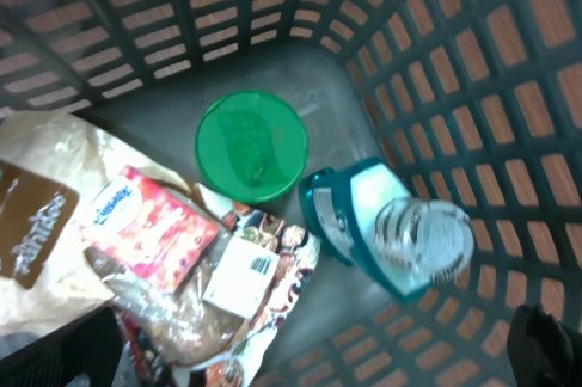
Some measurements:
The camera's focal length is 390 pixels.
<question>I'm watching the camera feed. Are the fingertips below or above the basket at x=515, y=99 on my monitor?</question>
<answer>In the picture, the fingertips are below the basket at x=515, y=99.</answer>
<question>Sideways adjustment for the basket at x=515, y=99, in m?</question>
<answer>Maybe 0.093 metres right.</answer>
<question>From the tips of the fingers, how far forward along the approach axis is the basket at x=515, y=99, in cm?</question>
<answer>Around 10.9 centimetres to go.</answer>
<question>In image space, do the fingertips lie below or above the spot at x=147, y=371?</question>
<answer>The fingertips appear above the spot at x=147, y=371 in the shot.</answer>
